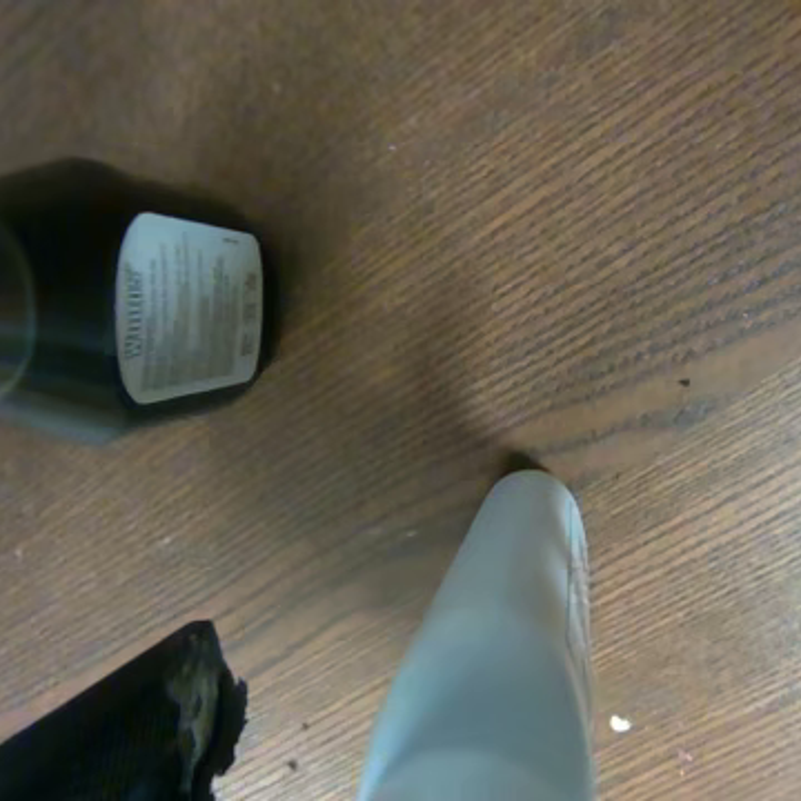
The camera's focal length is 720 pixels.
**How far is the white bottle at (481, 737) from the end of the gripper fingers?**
11mm

